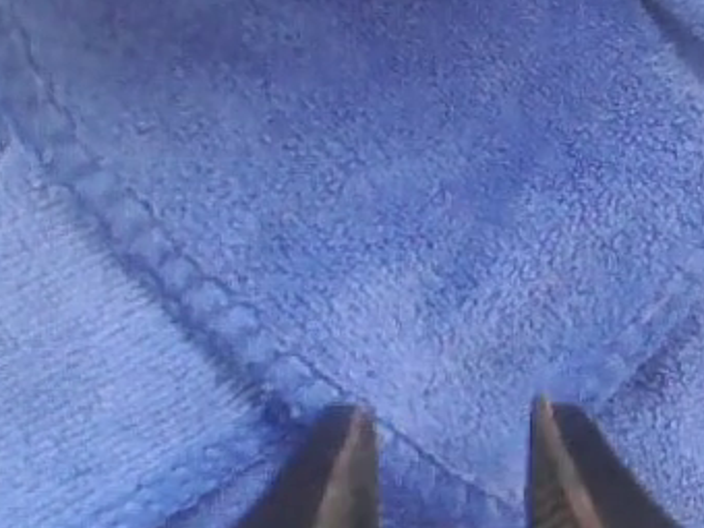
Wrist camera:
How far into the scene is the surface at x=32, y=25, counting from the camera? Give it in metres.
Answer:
0.142 m
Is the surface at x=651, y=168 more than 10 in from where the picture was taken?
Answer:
no
